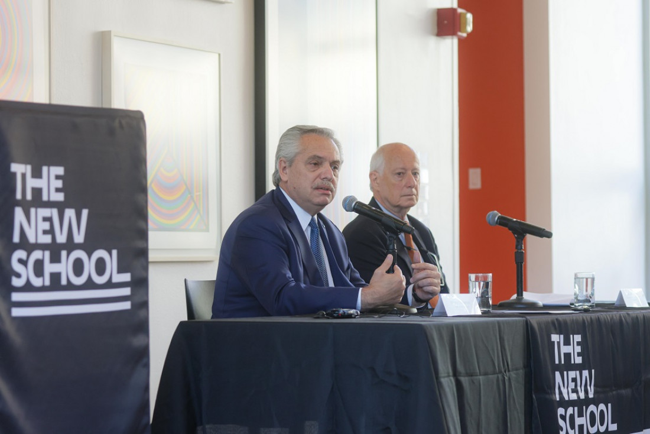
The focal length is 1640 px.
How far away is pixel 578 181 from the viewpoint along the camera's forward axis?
12285mm

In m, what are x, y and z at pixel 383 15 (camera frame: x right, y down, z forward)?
(0.34, -1.17, 9.52)

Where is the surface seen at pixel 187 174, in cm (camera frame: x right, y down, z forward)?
(-59, -18, 705)

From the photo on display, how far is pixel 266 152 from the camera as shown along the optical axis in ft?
24.9

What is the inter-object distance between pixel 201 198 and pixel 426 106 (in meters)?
3.26

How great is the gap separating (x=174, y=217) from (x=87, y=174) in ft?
14.3

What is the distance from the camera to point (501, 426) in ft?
12.2

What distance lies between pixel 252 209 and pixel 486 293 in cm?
73

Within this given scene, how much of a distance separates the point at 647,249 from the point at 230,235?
9.15m

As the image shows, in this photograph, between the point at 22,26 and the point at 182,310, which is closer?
the point at 22,26

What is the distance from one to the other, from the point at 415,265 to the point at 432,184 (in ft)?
17.1

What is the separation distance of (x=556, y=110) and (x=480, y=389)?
27.7 ft

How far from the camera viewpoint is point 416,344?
10.8 feet

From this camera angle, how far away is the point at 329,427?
3.46 m

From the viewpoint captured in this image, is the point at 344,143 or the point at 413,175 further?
the point at 344,143

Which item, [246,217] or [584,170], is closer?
[246,217]

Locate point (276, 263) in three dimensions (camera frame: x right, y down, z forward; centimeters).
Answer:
(-13, 13, 454)

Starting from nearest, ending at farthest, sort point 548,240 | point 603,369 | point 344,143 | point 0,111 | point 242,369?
point 0,111, point 242,369, point 603,369, point 344,143, point 548,240

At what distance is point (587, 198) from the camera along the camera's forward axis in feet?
40.8

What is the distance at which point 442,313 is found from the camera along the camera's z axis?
4125mm

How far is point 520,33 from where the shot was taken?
12173mm

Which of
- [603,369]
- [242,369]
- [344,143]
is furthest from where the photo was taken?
[344,143]

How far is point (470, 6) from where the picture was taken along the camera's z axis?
12615 mm
